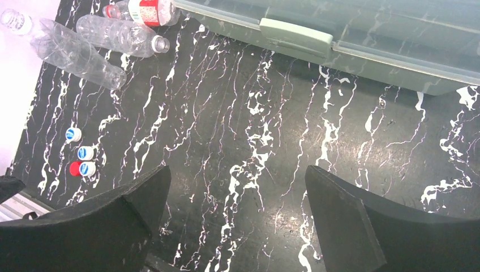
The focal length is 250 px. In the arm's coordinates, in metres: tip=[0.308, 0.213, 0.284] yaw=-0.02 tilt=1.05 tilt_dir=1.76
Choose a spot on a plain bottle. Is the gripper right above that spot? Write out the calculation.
Plain bottle: pixel (60, 46)
Going straight down, the gripper lands at: (291, 171)
Offset right in the picture ~ -0.335 m
Offset up in the picture ~ 0.197 m
Picture right, in the arm's axes = (cos(yaw), sin(yaw)) = (cos(-0.02), sin(-0.02)) = (1.000, -0.020)
Picture up, in the arm's axes = (-sin(yaw), cos(yaw)) = (0.020, 1.000)
Move = offset right * picture right + offset up * picture up = -0.335 * (1.000, -0.020) + 0.197 * (0.020, 1.000) = (-0.331, 0.204) m
Goal = tip + move = (0.308, 0.213) + (-0.331, 0.204) = (-0.023, 0.417) m
Length of the move = sqrt((-0.331)**2 + 0.204**2) = 0.389 m
Lined up (within 0.02 m)? 0.389 >= 0.02, so no
